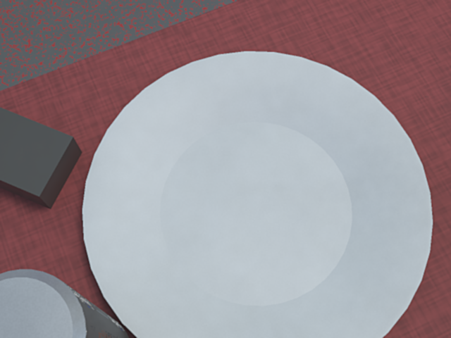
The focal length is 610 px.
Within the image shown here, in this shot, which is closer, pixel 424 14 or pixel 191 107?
pixel 191 107

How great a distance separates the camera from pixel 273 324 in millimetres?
355

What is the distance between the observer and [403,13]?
44.2 cm

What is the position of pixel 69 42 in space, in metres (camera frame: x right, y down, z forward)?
(-0.384, -0.312, 1.502)

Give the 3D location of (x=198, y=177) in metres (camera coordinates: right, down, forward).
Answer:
(-0.017, 0.005, 0.393)

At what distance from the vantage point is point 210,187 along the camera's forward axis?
0.390m

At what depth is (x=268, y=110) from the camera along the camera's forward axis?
407mm

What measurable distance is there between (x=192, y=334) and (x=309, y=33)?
0.225m

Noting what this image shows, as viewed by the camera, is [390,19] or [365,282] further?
[390,19]

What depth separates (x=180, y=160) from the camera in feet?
1.303

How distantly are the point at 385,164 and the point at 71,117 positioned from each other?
21.0 centimetres

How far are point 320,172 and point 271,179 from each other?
3.2cm

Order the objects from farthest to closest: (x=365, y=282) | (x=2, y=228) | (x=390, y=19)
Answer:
(x=390, y=19) → (x=2, y=228) → (x=365, y=282)

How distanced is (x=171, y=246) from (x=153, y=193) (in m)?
0.036

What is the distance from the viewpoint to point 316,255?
37.4 cm

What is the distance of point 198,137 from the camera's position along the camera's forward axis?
15.85 inches

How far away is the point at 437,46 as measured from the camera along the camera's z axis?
1.417ft
